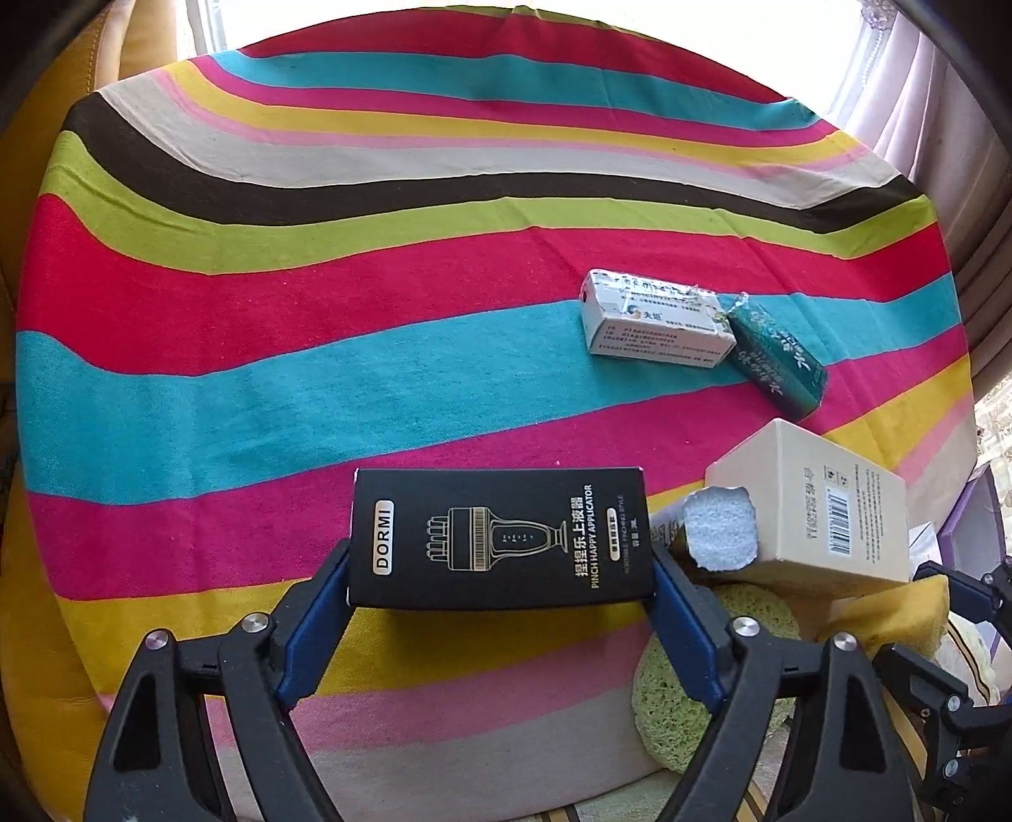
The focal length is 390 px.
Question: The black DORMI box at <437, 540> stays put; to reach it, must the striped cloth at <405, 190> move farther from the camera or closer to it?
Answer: Closer.

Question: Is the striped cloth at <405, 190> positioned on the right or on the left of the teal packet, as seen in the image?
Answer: Left.

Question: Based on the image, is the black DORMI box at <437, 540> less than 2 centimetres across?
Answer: No.

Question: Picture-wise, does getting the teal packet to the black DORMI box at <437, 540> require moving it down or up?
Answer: Down.

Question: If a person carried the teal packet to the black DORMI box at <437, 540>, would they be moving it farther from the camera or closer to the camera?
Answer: Closer.

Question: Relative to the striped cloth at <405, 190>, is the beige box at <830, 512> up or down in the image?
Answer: Down.

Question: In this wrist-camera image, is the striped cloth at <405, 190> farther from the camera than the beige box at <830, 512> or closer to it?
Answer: Farther.

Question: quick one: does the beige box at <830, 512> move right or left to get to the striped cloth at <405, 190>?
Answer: Left.

